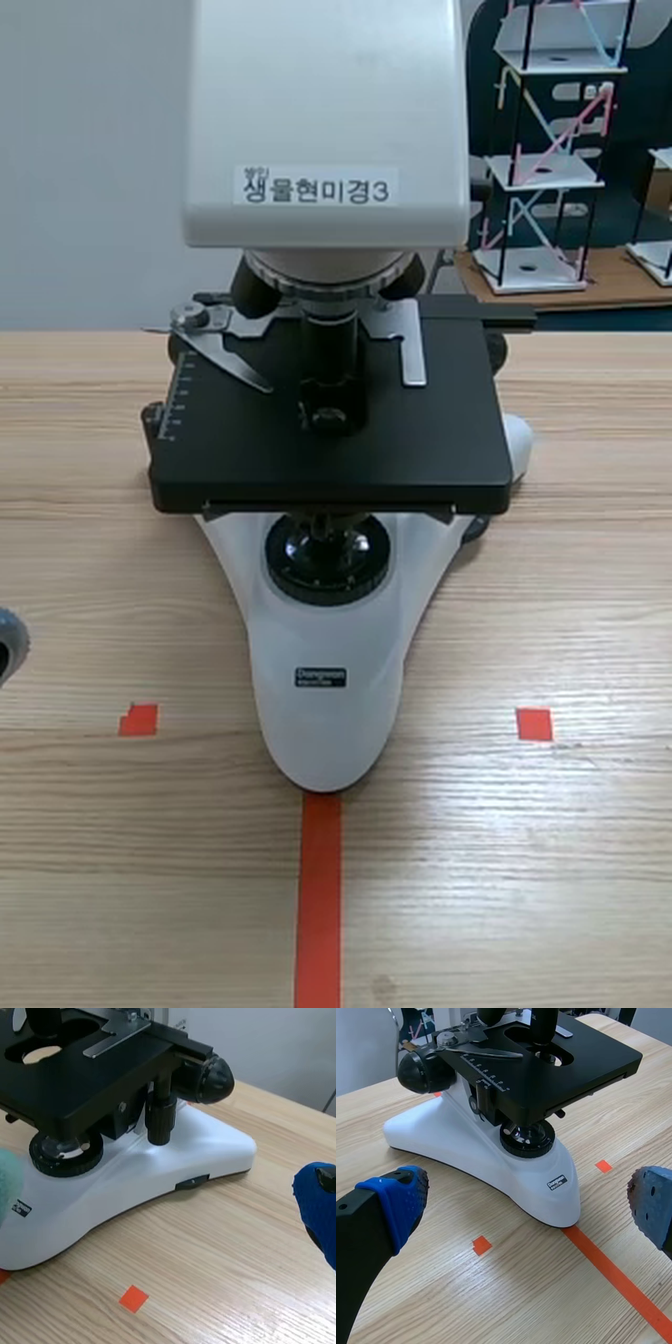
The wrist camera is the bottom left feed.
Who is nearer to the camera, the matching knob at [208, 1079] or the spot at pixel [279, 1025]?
matching knob at [208, 1079]
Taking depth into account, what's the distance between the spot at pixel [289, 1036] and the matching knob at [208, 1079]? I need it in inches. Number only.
45.1
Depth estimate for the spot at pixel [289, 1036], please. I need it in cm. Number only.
127.3
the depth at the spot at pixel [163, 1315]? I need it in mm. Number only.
310
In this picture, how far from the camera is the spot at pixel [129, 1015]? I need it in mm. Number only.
279
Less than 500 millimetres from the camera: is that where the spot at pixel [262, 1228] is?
yep
